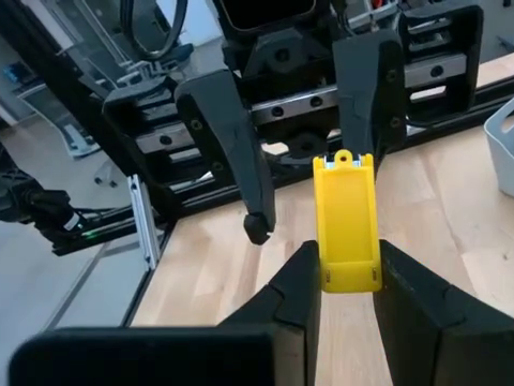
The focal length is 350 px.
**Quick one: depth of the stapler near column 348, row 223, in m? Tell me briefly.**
The stapler near column 348, row 223 lies at roughly 0.093 meters from the camera.

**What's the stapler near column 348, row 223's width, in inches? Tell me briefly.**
The real-world width of the stapler near column 348, row 223 is close to 0.6 inches.

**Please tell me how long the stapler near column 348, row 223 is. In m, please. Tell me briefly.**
Lengthwise, the stapler near column 348, row 223 comes in at around 0.039 meters.

